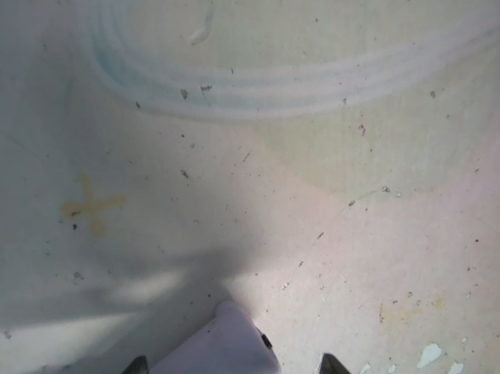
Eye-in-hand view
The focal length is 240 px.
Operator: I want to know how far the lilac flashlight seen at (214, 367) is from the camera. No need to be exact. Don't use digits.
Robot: nine centimetres
